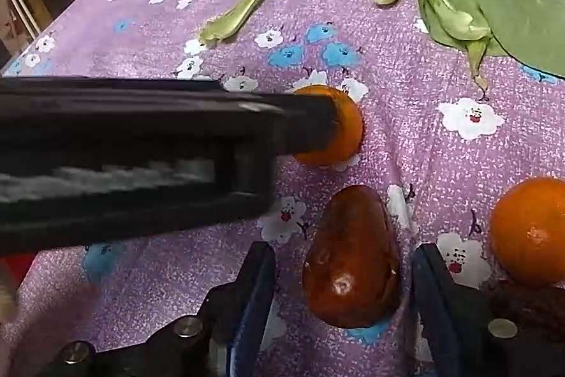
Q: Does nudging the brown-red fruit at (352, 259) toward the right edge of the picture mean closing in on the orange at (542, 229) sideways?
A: yes
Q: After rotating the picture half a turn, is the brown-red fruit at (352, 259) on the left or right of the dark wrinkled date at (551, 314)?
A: right
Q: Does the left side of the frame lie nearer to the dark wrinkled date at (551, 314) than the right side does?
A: no
